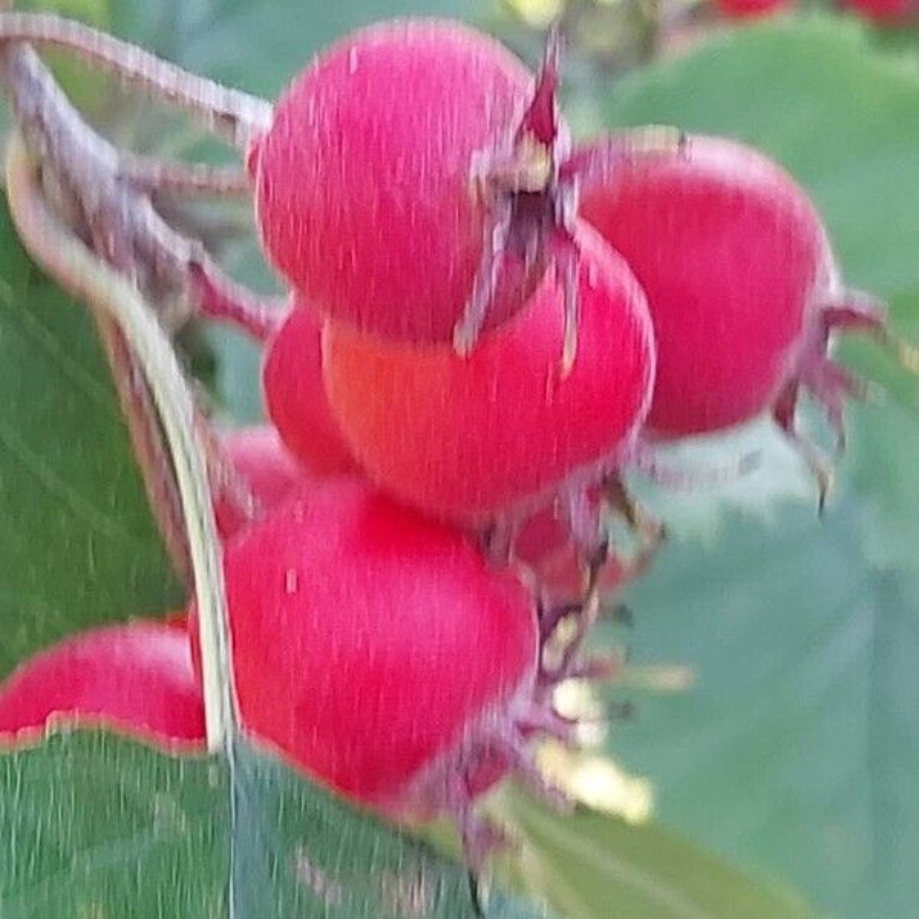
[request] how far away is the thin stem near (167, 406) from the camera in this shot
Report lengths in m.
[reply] ~0.113 m
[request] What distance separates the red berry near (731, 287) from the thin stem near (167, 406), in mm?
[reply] ~25 mm
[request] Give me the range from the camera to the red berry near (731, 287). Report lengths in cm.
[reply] ~11.9 cm
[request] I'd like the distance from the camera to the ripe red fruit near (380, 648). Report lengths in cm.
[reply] ~11.0 cm
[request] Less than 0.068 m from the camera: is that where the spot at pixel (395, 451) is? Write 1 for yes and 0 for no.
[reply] 0
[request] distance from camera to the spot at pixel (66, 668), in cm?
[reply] ~11.9 cm
